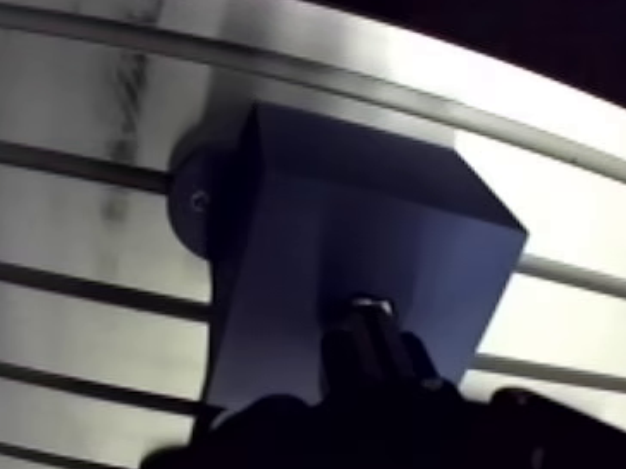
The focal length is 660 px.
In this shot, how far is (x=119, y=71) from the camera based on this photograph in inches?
8.31

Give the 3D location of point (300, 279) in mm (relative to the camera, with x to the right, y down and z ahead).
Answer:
(-3, 12, 173)

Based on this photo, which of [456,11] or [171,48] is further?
[456,11]

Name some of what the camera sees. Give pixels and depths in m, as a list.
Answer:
- blue-grey rectangular block [281, 255]: 0.170 m
- small pale glint [368, 306]: 0.176 m

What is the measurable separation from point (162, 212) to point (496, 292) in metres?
0.121

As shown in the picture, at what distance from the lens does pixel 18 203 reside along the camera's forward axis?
22.6 centimetres

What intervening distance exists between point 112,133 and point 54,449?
0.515 feet

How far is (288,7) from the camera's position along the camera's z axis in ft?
0.685

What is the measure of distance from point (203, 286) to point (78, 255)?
0.050 metres

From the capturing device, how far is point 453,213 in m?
0.171

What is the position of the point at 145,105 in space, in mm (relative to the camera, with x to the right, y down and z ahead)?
(-56, -44, 217)

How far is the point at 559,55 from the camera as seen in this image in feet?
3.804

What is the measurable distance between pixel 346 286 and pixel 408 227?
0.075ft

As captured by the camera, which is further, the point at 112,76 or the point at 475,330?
the point at 112,76

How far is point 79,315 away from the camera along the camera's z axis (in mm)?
250

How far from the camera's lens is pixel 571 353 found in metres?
0.286

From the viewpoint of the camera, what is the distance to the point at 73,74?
20.9cm
